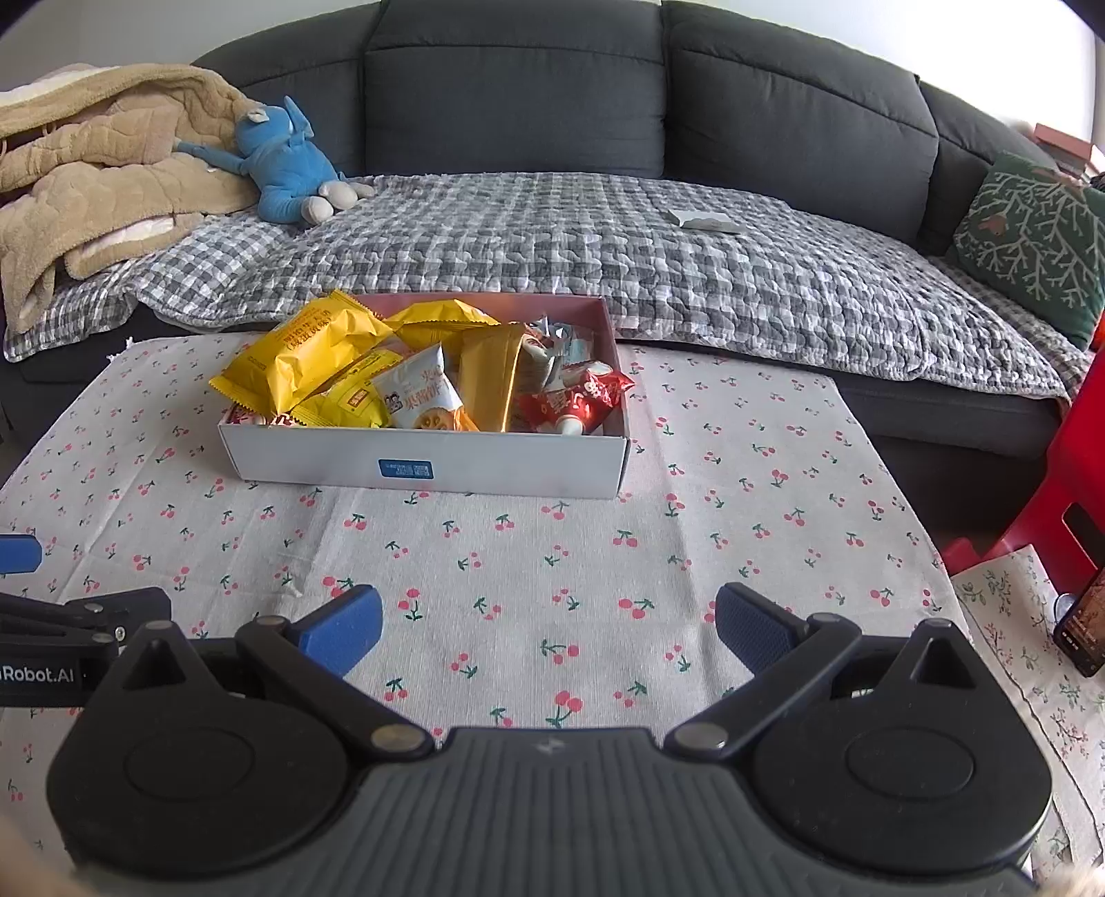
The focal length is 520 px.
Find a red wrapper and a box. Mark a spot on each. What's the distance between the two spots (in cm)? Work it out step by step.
Red wrapper: pixel (588, 400), depth ~ 29.9 cm
Box: pixel (550, 465), depth ~ 29.2 cm
Offset across the image ~ 4.4 cm
Depth offset = 29.9 - 29.2 = 0.7 cm
Distance = sqrt(offset across the image**2 + depth offset**2) = sqrt(4.4**2 + 0.7**2) = 4.5 cm
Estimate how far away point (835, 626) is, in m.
0.082
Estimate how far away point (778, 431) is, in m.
0.370
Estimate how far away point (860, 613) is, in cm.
24.7
